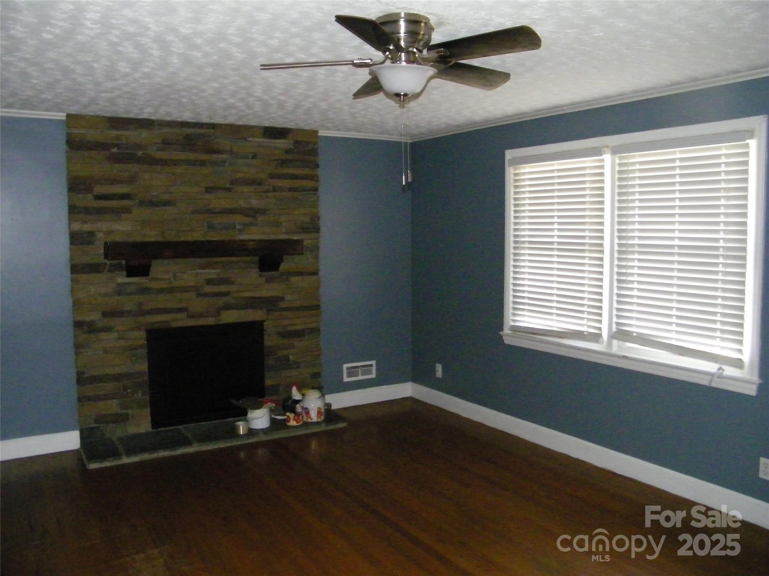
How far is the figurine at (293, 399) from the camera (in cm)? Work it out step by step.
Edge pixels: (292, 385), (292, 413)
Real span ≈ 23.1 cm
Span in the image = 413 - 385 = 28 px
Focal length ≈ 620 px
Distance from the camera = focal length · real span / span in the image = 620 · 23.1 / 28 = 511.5 cm
